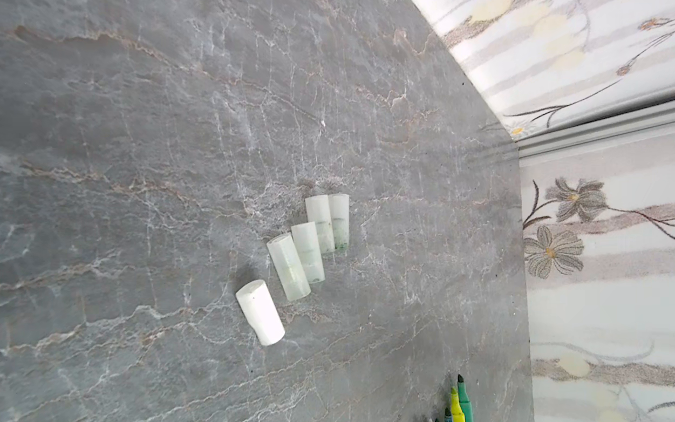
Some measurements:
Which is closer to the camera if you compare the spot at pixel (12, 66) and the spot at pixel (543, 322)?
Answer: spot at pixel (12, 66)
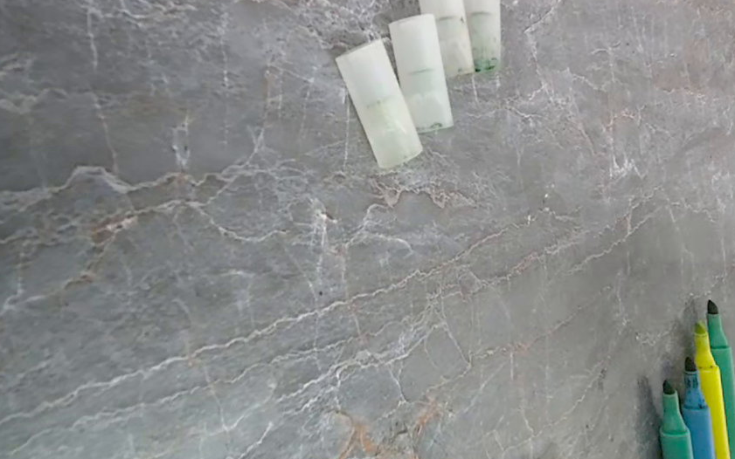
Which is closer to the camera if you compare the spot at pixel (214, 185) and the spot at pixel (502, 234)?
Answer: spot at pixel (214, 185)
